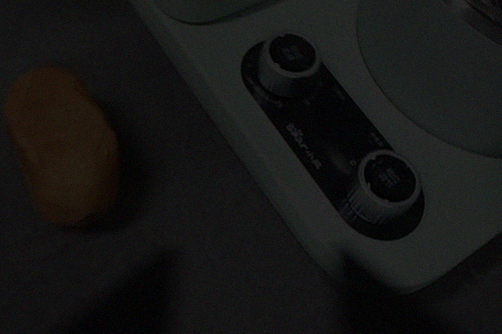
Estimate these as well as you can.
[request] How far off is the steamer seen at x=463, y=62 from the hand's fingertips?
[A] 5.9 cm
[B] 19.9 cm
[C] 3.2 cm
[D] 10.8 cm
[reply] [B]
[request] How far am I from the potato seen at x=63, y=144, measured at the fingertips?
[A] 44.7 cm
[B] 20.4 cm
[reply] [B]
